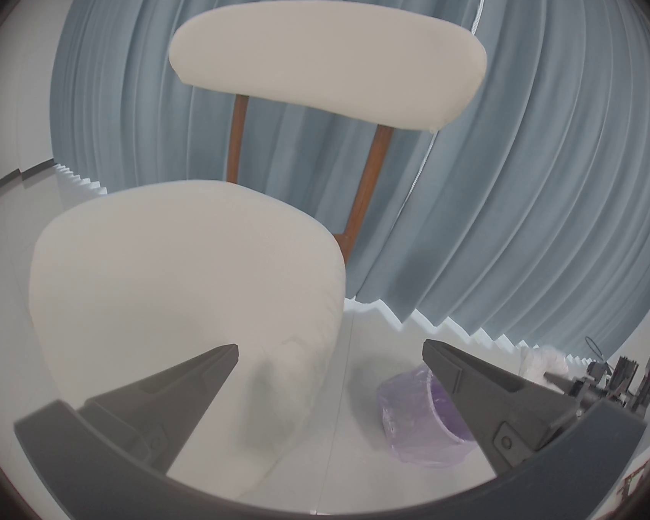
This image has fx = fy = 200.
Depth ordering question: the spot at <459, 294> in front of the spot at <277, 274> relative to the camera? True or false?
False

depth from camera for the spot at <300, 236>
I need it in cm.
27.4

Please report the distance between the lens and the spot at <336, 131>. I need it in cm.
46.4

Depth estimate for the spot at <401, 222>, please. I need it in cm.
54.9

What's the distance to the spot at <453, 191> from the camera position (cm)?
52.0

